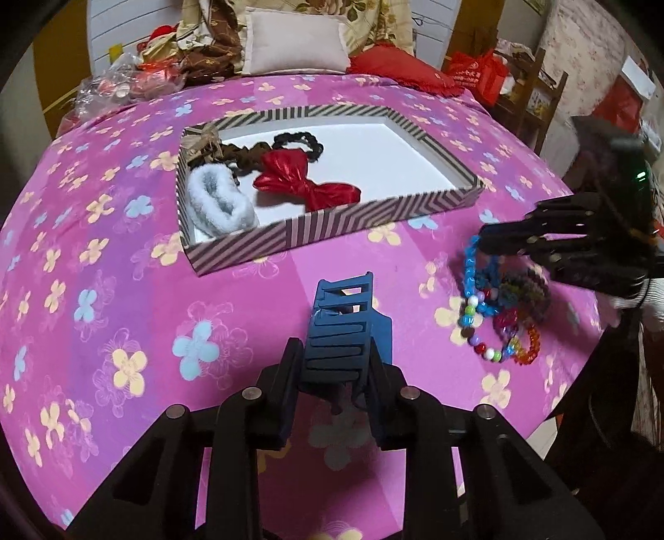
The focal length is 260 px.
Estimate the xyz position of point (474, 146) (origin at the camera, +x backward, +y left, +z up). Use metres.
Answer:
(-0.419, -0.295, 0.276)

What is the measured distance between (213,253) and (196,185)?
6.0 cm

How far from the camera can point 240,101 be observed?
15.64 inches

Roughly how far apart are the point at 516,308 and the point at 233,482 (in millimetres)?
244

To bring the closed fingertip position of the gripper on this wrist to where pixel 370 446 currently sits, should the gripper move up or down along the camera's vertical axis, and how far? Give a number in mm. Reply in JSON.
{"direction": "down", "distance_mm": 73}

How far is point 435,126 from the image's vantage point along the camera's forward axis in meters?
0.438

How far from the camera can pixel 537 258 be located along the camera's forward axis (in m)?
0.141

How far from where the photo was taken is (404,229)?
0.244 meters

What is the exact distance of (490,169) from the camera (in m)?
0.370

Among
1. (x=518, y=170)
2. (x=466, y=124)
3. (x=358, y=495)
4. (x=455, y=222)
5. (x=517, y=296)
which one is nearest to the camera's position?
(x=358, y=495)

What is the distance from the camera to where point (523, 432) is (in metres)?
0.144

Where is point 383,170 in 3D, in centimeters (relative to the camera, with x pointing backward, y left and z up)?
(-29.5, -6.4, 13.6)

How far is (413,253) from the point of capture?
0.229 m

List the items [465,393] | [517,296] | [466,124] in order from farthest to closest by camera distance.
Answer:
[466,124] > [517,296] > [465,393]

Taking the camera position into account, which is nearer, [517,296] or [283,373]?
[283,373]

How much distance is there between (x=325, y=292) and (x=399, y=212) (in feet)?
0.452

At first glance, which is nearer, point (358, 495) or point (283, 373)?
point (283, 373)

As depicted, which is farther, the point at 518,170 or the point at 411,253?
the point at 518,170

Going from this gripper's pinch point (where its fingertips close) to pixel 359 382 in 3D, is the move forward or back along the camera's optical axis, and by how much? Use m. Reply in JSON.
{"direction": "back", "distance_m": 0.040}

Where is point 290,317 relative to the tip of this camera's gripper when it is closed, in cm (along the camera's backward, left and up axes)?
(-5.0, 3.0, 0.7)

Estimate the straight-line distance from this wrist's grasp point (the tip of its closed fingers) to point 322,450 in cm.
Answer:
7.3

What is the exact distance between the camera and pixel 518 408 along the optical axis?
0.157m

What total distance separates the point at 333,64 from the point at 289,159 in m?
0.793

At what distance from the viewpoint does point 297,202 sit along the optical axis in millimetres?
242

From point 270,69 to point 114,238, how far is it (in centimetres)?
80.6

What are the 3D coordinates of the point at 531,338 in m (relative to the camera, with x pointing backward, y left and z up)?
(-0.194, -0.199, -0.060)

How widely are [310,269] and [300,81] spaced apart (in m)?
0.551
